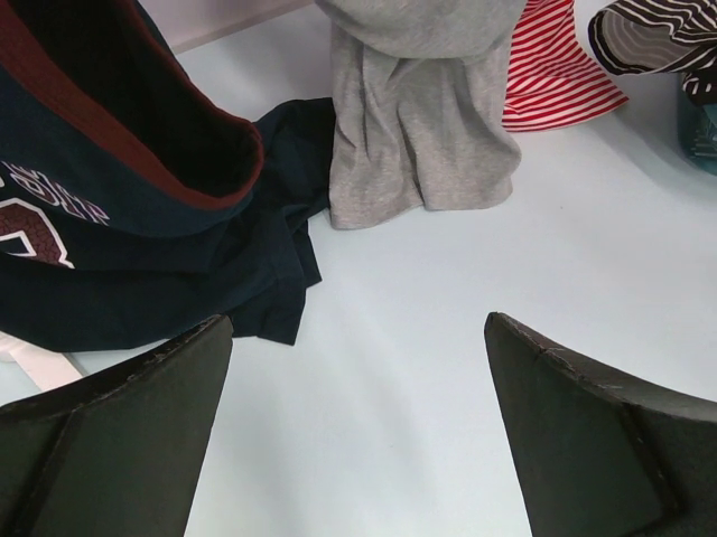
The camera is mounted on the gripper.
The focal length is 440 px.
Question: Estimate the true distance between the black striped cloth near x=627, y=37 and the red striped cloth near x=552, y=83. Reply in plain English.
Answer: Roughly 7.4 centimeters in a straight line.

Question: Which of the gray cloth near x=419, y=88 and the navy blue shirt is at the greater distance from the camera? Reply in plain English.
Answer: The farther one is the gray cloth.

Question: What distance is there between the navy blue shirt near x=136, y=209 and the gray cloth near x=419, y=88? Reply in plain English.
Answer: Somewhere around 27.7 centimeters.

